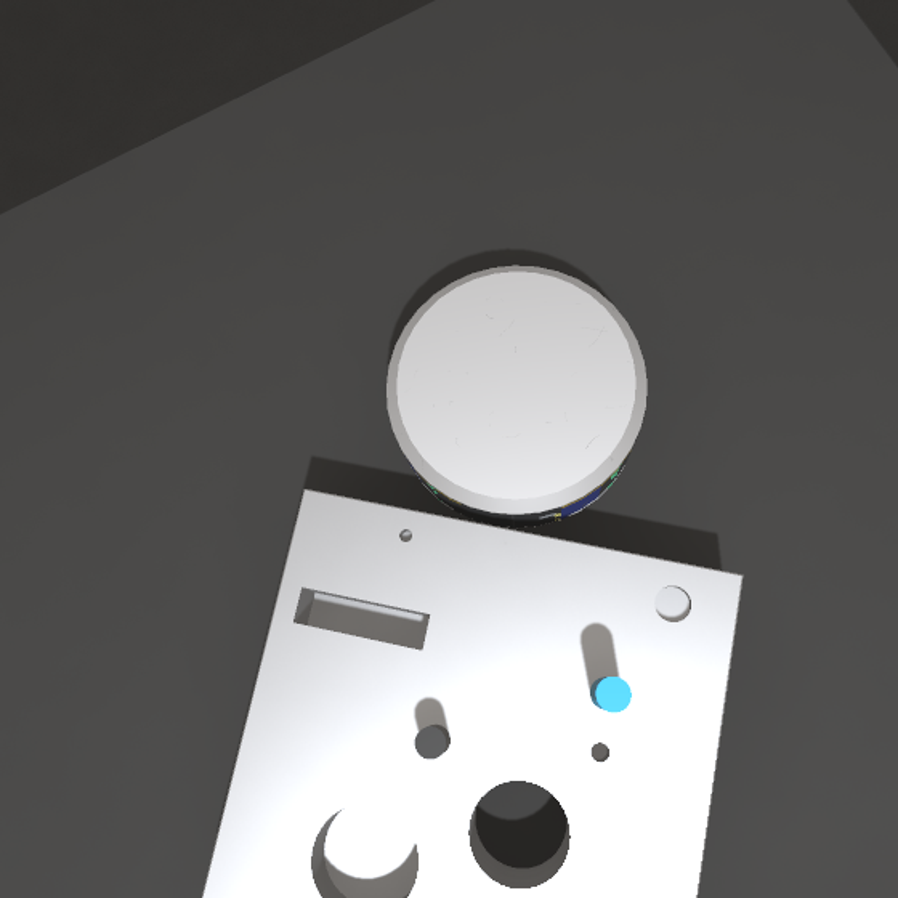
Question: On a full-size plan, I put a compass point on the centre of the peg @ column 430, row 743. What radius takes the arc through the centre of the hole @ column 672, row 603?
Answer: 8.3 cm

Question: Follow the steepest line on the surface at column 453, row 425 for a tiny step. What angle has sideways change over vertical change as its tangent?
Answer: 90 deg

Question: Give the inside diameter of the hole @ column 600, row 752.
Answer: 0.6 cm

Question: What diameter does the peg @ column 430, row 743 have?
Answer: 0.9 cm

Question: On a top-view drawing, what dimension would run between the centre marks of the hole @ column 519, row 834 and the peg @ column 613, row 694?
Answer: 4.8 cm

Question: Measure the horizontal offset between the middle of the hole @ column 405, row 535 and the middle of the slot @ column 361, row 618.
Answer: 2.9 cm

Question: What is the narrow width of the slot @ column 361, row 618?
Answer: 1.1 cm

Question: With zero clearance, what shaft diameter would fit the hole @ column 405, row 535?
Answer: 0.4 cm

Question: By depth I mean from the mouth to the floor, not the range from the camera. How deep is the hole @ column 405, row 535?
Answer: 0.5 cm

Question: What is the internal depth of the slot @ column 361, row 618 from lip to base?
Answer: 1.9 cm

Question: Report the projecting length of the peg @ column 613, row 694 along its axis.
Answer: 2.9 cm

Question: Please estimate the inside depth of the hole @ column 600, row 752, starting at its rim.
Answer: 1.1 cm

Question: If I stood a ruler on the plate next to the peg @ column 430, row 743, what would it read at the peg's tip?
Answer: 1.5 cm

